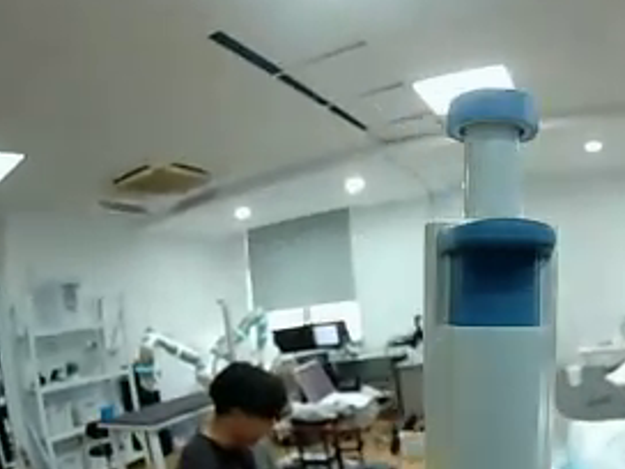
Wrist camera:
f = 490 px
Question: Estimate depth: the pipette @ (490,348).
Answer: 0.08 metres

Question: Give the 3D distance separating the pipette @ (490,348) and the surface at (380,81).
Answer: 3.03 metres

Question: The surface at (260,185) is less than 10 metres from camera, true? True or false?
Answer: true

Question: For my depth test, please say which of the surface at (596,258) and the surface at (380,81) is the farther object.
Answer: the surface at (596,258)

